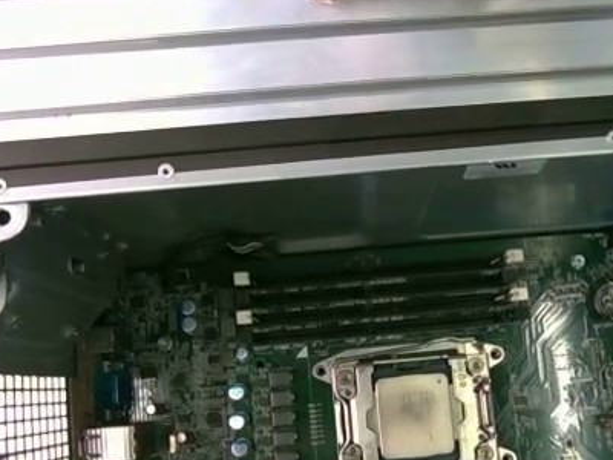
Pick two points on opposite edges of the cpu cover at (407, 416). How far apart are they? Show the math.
True size ≈ 8.3 cm
Edge pixels: (336, 425), (493, 407)
Apparent size = √((493 − 336)² + (425 − 407)²) = 158 px
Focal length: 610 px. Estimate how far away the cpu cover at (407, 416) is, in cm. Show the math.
Distance from the camera = focal length × true size / apparent size = 610 × 8.3 / 158 = 32.0 cm
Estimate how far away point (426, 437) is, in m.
0.315
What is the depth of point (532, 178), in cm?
24.3
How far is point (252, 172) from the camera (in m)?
0.183
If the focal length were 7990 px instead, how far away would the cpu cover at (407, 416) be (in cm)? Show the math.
Distance from the camera = focal length × true size / apparent size = 7990 × 8.3 / 158 = 419.7 cm
